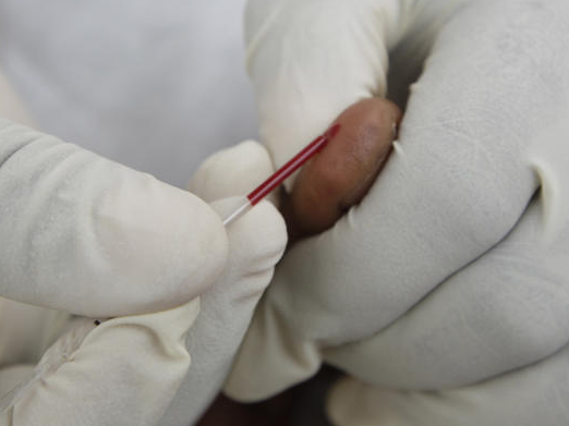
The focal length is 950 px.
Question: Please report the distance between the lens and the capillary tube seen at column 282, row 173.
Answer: 16.1 centimeters

